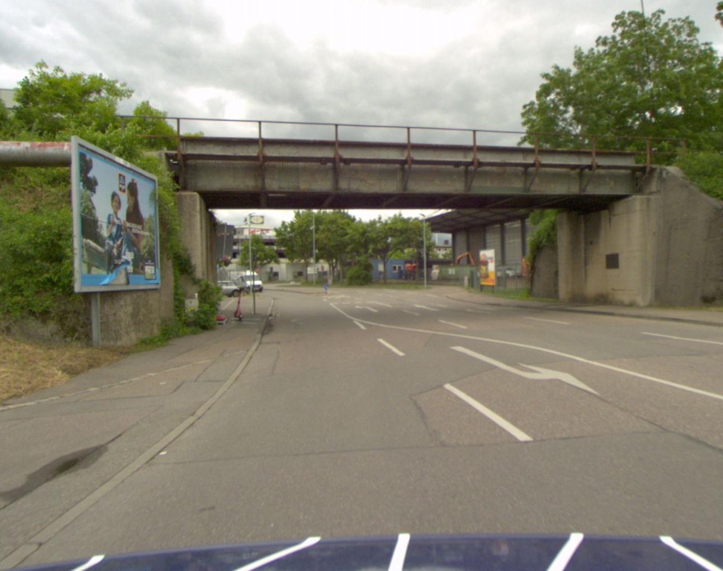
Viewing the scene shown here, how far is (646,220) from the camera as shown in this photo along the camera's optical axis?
19.1 meters

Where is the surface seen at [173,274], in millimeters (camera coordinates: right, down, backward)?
(-5456, -326, -15631)

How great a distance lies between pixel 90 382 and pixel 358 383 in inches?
179

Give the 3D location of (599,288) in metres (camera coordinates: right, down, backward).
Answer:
(10.50, 0.13, -21.60)

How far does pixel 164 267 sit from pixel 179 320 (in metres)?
1.75

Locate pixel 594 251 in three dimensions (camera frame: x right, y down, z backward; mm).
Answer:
(10392, -1514, -21782)

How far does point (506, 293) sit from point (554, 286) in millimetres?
7874

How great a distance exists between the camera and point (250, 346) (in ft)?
45.2

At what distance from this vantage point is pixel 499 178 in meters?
18.9

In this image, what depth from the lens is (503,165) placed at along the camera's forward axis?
62.1 ft

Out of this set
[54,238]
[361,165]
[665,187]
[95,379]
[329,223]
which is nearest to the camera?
[95,379]

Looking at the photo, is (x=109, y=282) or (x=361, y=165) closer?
(x=109, y=282)

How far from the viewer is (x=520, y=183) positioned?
62.5ft

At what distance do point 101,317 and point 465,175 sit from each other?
12.9 m

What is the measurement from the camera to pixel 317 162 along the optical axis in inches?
669

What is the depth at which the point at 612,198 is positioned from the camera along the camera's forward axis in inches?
778

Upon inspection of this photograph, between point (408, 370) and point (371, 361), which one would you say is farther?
point (371, 361)

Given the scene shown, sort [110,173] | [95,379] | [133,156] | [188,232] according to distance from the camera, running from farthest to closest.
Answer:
[188,232] → [133,156] → [110,173] → [95,379]

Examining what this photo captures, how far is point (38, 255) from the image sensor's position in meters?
10.4

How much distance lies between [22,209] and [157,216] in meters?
2.84

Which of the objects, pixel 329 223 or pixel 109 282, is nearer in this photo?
pixel 109 282

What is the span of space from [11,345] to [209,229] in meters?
9.87

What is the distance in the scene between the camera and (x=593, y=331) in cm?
1501
